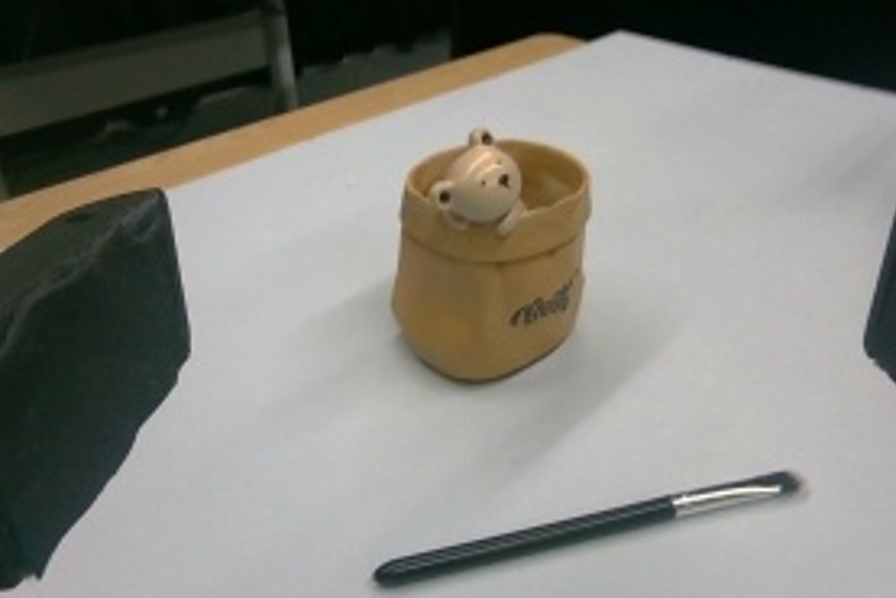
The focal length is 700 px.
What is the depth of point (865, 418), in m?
0.282
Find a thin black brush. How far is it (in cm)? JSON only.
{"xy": [587, 525], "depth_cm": 23.3}
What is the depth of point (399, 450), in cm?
26.5
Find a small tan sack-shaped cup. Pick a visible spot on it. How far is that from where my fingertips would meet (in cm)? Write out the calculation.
Where the fingertips would meet: at (541, 255), depth ~ 11.2 cm
Small tan sack-shaped cup: at (490, 256), depth ~ 26.4 cm
Ahead = object depth - fingertip depth = 26.4 - 11.2 = 15.2 cm
Right of the fingertips ~ -0.6 cm
Down from the fingertips ~ 0.3 cm
Distance = sqrt(ahead**2 + right**2 + down**2) = sqrt(15.2**2 + (-0.6)**2 + 0.3**2) = 15.2 cm
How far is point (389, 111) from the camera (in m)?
0.595
